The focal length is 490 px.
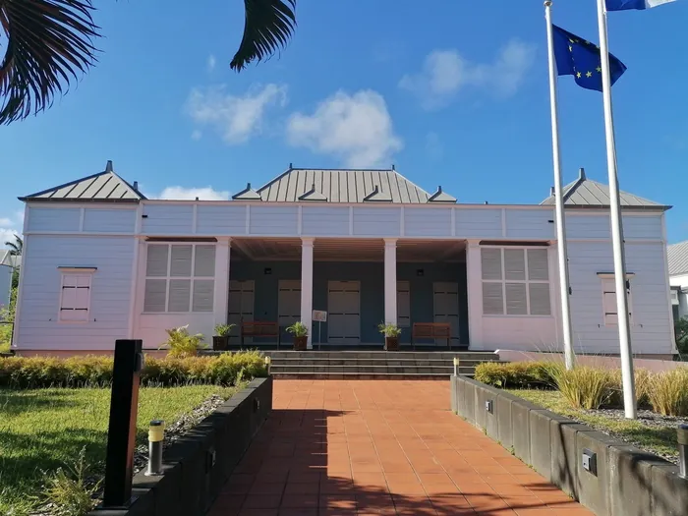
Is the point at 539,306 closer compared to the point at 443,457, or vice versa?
the point at 443,457

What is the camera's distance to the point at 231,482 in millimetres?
4391

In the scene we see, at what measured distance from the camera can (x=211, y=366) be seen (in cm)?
850

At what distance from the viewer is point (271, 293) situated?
1823cm

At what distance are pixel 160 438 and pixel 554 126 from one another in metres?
8.78

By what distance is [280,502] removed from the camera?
12.9ft

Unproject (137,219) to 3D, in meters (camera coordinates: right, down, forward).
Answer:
(-6.26, -1.16, 14.92)

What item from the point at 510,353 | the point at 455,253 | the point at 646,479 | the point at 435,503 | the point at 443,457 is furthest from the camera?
the point at 455,253

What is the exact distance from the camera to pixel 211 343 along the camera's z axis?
48.0 feet

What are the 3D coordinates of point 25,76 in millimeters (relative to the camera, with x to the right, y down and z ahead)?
(-2452, -1398, 3791)

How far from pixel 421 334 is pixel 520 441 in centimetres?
1047

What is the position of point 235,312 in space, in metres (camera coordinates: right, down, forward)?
(-3.98, 1.98, 18.08)

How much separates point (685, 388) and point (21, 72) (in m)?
7.47

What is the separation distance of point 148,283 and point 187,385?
26.1 ft

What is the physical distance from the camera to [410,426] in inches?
270

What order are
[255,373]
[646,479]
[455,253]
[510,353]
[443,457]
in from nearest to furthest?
[646,479]
[443,457]
[255,373]
[510,353]
[455,253]

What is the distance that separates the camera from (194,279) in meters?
15.1

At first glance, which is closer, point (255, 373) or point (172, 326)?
point (255, 373)

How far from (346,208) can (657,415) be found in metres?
10.5

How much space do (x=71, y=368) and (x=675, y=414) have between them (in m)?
8.99

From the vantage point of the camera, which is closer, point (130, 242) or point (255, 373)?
point (255, 373)

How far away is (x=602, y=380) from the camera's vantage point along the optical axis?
6180 millimetres

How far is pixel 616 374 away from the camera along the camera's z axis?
6.75 metres
